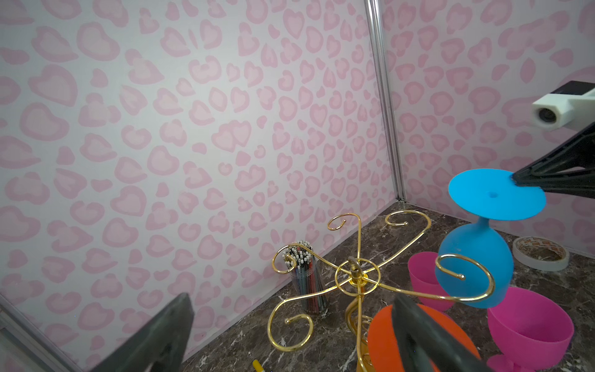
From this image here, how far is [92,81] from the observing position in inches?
18.14

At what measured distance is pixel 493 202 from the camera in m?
0.213

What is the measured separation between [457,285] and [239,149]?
1.838ft

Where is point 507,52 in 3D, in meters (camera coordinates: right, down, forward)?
(0.545, -0.311, 0.519)

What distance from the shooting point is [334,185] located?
31.51 inches

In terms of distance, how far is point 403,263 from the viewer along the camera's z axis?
63.7 cm

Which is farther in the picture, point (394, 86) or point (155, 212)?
point (394, 86)

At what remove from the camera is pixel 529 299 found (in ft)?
1.061

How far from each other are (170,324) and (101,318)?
0.683 m

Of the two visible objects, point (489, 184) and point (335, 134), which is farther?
point (335, 134)

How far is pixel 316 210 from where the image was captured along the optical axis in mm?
783

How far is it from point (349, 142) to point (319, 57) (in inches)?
11.70

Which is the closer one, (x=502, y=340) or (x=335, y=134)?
(x=502, y=340)

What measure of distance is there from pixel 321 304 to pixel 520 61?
76.6 centimetres

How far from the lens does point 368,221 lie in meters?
0.865

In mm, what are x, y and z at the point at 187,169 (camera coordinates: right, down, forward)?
(-279, -42, 572)

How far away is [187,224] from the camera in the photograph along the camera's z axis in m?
0.592
